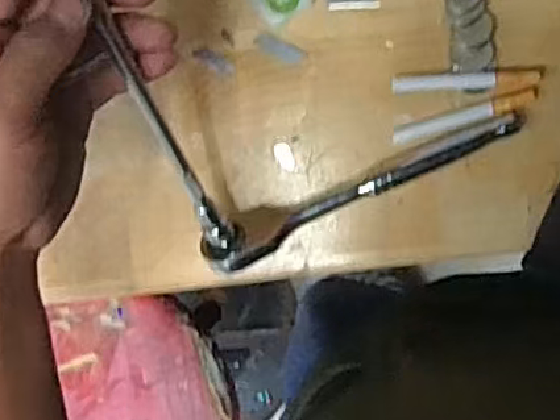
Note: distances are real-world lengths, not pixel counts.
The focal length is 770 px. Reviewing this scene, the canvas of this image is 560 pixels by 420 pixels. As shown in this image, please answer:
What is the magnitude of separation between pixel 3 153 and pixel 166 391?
0.556 meters

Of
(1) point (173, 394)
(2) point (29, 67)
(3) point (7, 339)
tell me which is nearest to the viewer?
(2) point (29, 67)

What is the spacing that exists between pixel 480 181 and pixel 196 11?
198 mm

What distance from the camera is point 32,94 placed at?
0.296 m

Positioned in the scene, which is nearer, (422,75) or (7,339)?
(7,339)

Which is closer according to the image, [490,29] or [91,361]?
[490,29]

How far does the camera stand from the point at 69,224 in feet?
1.579

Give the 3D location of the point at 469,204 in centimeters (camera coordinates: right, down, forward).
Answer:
(11.3, -0.3, 46.0)

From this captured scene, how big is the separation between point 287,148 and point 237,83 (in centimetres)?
5.0

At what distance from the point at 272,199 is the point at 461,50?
0.464ft

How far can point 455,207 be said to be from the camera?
1.515 feet

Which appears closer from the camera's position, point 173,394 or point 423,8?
point 423,8

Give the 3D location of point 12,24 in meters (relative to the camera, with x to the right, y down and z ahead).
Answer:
(-0.108, -0.075, 0.312)

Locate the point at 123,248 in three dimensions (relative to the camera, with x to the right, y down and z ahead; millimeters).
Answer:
(-98, 24, 481)

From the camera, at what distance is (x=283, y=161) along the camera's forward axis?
18.32 inches

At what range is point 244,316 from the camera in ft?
4.133

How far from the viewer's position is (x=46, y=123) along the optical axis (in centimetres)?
31.1

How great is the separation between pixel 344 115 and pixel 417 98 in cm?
4.4

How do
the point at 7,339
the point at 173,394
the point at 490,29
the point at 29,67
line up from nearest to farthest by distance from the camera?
the point at 29,67
the point at 7,339
the point at 490,29
the point at 173,394

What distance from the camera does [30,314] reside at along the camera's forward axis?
345mm

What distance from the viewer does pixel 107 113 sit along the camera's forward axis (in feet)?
1.550

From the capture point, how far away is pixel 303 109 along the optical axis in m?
0.464

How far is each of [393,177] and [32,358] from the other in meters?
0.221
